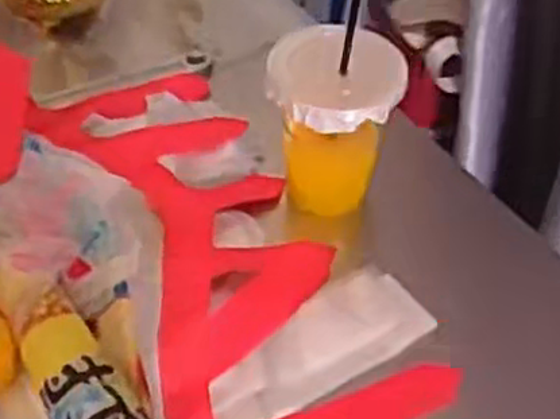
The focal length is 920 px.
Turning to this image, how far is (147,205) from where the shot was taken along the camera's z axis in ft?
2.218

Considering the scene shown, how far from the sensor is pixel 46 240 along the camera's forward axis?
0.633m

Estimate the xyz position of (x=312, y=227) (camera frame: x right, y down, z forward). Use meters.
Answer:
(0.026, 0.014, 0.734)

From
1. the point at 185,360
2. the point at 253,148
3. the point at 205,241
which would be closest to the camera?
the point at 185,360

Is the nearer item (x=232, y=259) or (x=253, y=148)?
(x=232, y=259)

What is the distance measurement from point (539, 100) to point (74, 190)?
0.852m

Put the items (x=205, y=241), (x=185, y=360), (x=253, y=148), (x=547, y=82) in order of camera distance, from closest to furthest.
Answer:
(x=185, y=360), (x=205, y=241), (x=253, y=148), (x=547, y=82)

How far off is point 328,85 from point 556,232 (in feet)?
2.036

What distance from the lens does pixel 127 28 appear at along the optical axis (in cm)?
90.1

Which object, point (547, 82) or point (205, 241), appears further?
point (547, 82)

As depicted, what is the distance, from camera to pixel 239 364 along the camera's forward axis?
0.601m

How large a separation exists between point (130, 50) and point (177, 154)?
212 millimetres

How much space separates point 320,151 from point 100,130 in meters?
0.190

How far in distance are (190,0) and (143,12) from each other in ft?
0.168

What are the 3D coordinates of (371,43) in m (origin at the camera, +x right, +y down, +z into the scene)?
(0.066, -0.119, 0.654)

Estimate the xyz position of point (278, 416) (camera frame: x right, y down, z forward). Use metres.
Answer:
(-0.001, 0.131, 0.586)

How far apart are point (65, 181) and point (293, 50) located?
19.3 cm

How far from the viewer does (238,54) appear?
877 millimetres

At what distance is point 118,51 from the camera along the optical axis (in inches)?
35.39

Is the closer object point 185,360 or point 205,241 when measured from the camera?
point 185,360

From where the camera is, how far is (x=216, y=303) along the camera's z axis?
24.53 inches

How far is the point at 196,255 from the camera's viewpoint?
2.112 ft

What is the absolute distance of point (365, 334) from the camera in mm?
629
